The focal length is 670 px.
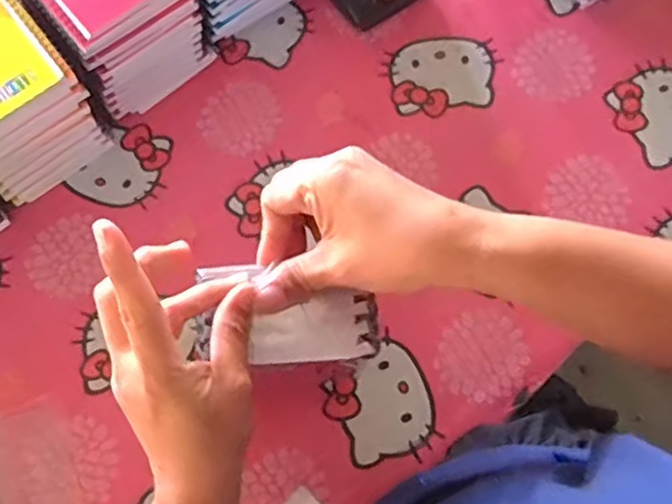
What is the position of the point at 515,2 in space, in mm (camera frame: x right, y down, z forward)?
(146, -206, 582)

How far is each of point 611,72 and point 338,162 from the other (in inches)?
13.46

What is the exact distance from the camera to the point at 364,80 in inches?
21.74

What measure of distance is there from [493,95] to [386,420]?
0.27 meters

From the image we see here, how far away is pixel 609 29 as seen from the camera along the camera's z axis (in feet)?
1.91

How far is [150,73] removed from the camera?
51.7 cm

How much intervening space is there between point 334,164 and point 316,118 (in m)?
0.22

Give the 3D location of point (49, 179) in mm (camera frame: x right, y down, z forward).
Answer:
(-221, -56, 494)

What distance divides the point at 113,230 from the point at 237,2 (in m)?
0.31

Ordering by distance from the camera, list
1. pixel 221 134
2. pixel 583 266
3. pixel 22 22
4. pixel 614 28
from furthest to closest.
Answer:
1. pixel 614 28
2. pixel 221 134
3. pixel 22 22
4. pixel 583 266

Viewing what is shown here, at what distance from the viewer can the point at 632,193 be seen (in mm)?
540

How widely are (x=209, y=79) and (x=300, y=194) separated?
10.07 inches

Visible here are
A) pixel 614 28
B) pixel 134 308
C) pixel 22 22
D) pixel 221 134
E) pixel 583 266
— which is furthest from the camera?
pixel 614 28

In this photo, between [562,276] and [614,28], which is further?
[614,28]

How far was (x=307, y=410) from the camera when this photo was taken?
1.532 feet

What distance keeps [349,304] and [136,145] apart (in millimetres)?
254

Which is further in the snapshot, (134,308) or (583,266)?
(583,266)

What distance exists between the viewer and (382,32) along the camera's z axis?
57.3 centimetres

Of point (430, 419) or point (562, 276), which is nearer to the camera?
point (562, 276)

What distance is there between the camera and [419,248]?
1.029 ft

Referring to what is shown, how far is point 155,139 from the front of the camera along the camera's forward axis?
523 millimetres

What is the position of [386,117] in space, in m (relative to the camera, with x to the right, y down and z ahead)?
(0.038, -0.106, 0.542)

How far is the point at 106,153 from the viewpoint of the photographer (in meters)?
0.51
